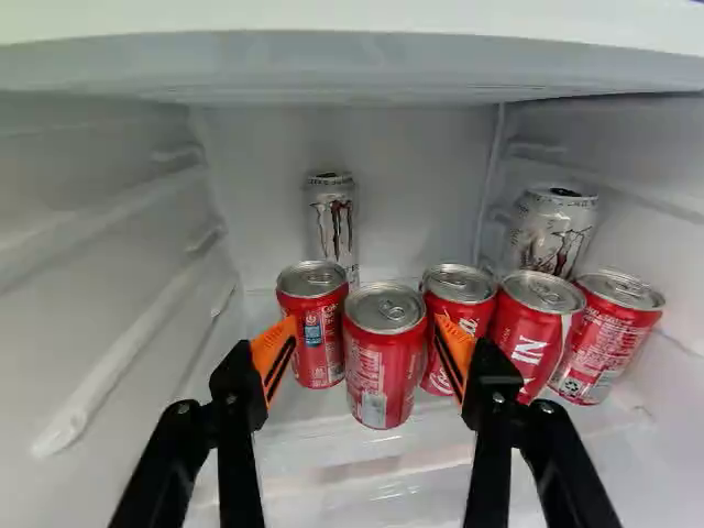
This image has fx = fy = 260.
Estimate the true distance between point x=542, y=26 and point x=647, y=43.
4.1cm
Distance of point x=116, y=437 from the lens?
15.9cm
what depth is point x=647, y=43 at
8.1cm
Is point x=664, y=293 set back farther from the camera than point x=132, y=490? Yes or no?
Yes
